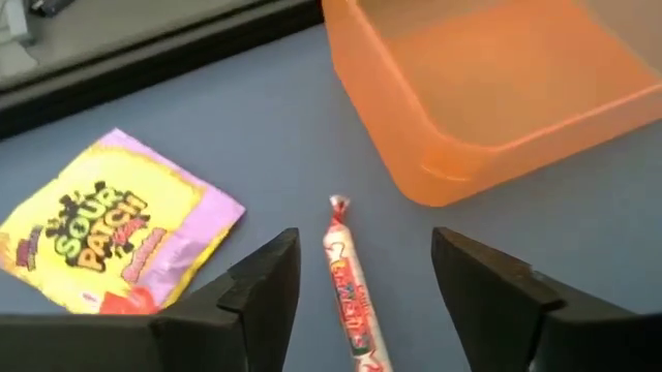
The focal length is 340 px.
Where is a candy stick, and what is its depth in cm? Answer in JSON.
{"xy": [351, 284], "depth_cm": 13.2}
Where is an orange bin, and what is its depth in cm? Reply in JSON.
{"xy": [497, 94], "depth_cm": 17.9}
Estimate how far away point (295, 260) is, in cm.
9.4
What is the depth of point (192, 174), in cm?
16.2
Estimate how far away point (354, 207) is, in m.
0.156
